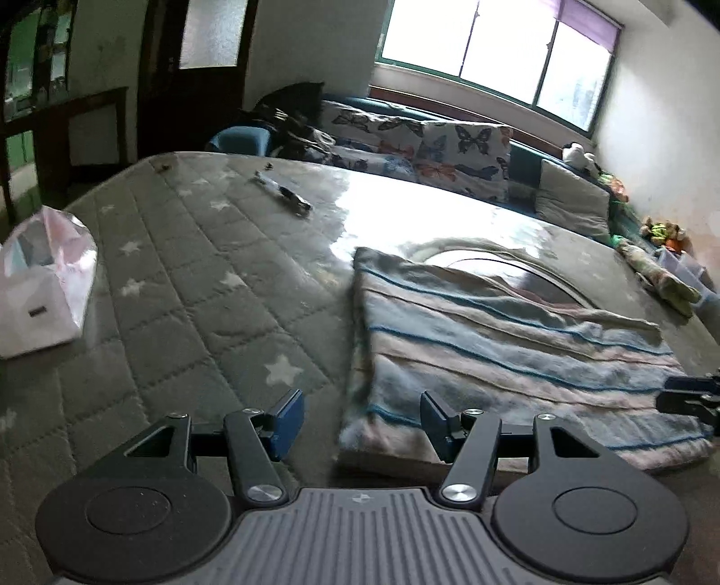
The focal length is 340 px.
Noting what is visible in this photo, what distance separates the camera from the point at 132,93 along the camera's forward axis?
5.036 feet

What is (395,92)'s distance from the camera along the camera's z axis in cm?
189.2

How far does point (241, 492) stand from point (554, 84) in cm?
331.6

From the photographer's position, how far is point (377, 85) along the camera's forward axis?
2110 millimetres

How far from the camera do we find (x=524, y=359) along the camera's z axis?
9.62 inches

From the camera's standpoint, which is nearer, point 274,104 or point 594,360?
point 594,360

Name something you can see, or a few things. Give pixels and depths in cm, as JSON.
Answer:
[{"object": "blue-and-pink striped fleece garment", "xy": [495, 356], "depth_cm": 23.5}, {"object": "grey quilted star-print mattress cover", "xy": [189, 288], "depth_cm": 23.8}]

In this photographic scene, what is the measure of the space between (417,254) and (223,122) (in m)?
2.216

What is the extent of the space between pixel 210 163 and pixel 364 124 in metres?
1.414

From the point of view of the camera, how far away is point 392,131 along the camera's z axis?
1629 millimetres

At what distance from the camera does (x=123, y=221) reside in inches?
11.71

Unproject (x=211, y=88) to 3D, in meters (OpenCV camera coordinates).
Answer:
(-1.046, -1.575, 1.732)

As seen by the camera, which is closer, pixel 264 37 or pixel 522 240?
pixel 522 240

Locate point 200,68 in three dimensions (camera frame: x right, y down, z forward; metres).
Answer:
(-1.145, -1.752, 1.658)

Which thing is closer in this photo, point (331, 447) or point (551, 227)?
point (331, 447)

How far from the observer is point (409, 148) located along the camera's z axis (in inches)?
65.52

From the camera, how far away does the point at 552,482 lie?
0.059m

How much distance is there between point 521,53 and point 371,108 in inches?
64.58
